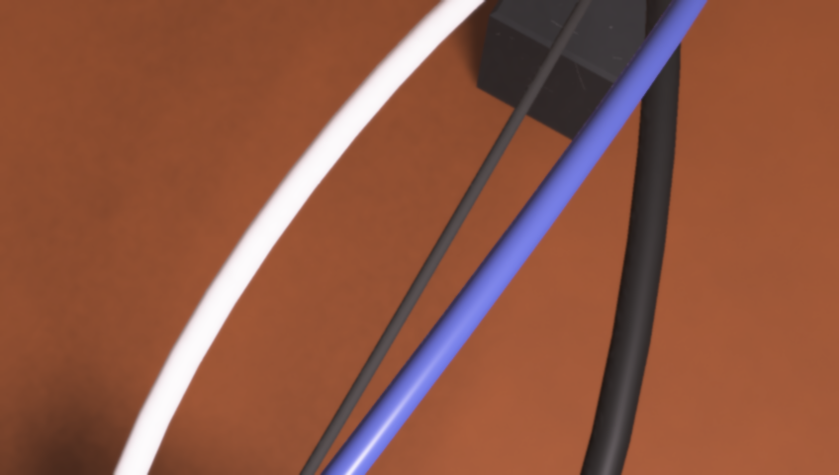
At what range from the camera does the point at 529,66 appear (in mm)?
510

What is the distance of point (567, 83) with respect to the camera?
0.504m

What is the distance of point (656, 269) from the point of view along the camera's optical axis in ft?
1.084

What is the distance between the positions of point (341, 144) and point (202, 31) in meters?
0.247

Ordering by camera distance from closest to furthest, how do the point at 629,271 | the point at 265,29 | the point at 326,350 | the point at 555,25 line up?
the point at 629,271
the point at 555,25
the point at 326,350
the point at 265,29

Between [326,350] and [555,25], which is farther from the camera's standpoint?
[326,350]

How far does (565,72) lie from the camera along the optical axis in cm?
49.6

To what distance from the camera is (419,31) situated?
358 mm

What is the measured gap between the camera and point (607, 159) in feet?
1.825

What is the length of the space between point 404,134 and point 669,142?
232mm

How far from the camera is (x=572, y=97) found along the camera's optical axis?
51.4 cm

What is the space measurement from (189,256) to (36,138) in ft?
0.303

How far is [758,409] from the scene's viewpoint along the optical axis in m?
0.528

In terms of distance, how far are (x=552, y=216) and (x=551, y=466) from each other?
0.317 meters

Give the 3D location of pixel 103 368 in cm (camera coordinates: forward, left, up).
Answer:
(52.6, 13.9, -5.8)

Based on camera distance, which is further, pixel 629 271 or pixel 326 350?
pixel 326 350

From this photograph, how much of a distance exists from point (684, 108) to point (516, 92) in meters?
0.084

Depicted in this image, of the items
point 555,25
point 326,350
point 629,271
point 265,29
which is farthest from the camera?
point 265,29

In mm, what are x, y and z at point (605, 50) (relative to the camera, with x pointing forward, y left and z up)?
(482, -75, 75)

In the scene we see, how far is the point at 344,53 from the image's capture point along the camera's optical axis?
0.567 m

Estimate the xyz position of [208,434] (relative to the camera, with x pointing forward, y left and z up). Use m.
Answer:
(0.519, 0.092, -0.086)

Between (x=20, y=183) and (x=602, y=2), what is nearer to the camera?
(x=602, y=2)

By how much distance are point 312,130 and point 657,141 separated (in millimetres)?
248
